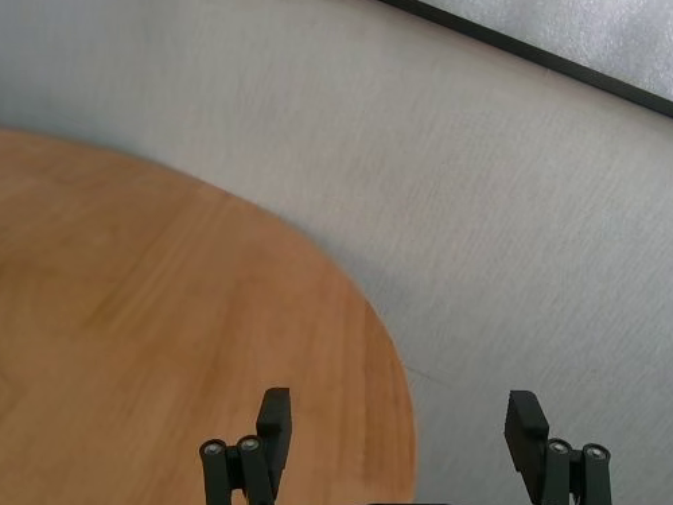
<question>depth of the spot at pixel [481, 46]
Options: 29.3 inches | 18.4 inches</question>
<answer>18.4 inches</answer>
<question>When you look at this picture and think about how far things are from the camera, which would you say is nearer, the spot at pixel [578, 89] or the spot at pixel [197, 70]?
Options: the spot at pixel [197, 70] | the spot at pixel [578, 89]</question>
<answer>the spot at pixel [578, 89]</answer>
<question>how far apart the spot at pixel [578, 89] and the spot at pixel [186, 16]
Options: 15.1 inches | 7.2 inches</question>
<answer>15.1 inches</answer>
<question>Could you estimate how far the spot at pixel [291, 103] is from the camera?
Options: 91.0 inches | 21.4 inches | 44.1 inches | 10.4 inches</question>
<answer>21.4 inches</answer>
